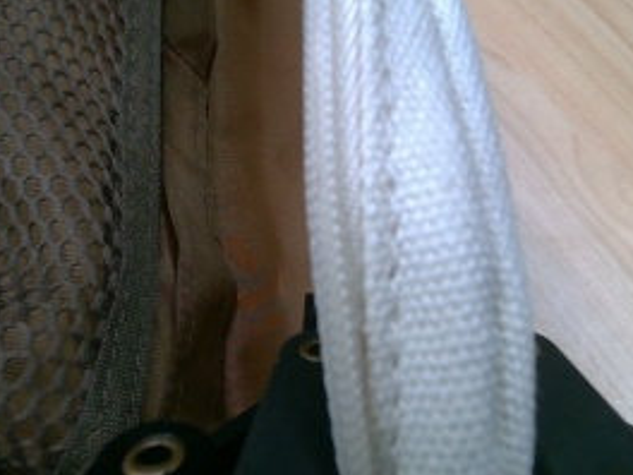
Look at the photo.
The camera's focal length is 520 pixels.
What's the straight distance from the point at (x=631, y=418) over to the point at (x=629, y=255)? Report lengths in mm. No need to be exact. The distance is about 61 millimetres.
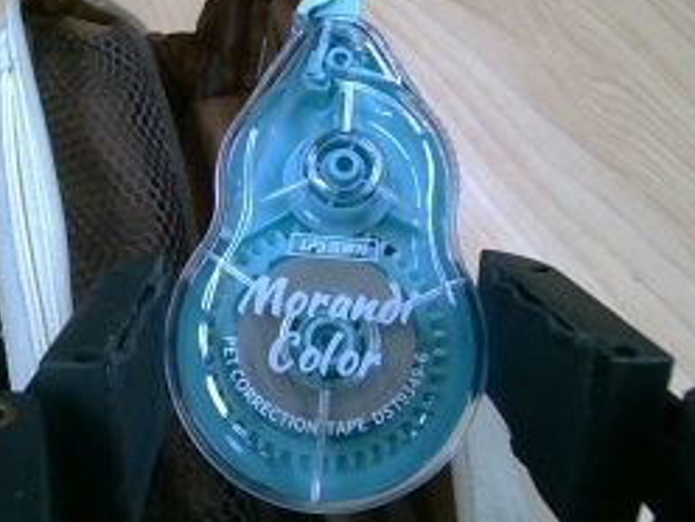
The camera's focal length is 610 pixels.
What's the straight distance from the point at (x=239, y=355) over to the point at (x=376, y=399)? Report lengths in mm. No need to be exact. The distance is about 20 millimetres.
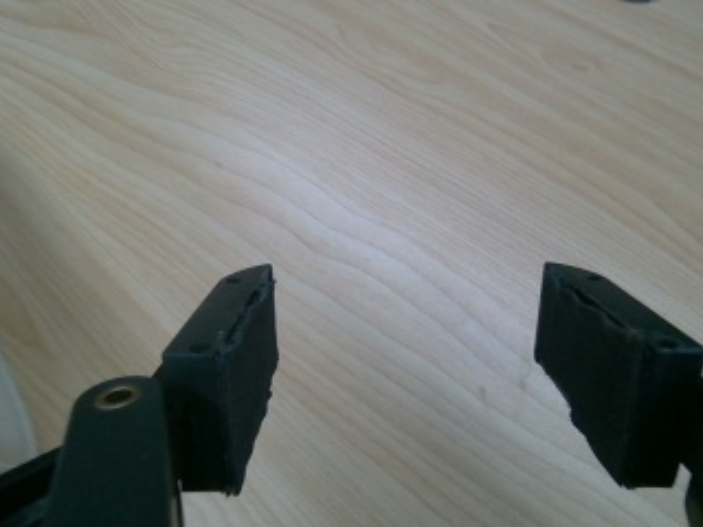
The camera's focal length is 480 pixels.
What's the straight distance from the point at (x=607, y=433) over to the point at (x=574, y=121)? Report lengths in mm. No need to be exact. The distance is about 224 millimetres.
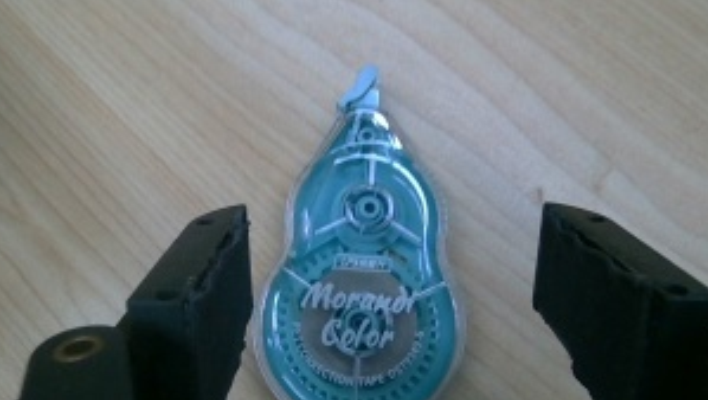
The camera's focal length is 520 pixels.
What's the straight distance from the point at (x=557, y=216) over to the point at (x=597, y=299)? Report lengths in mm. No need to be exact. The distance is about 18 millimetres.
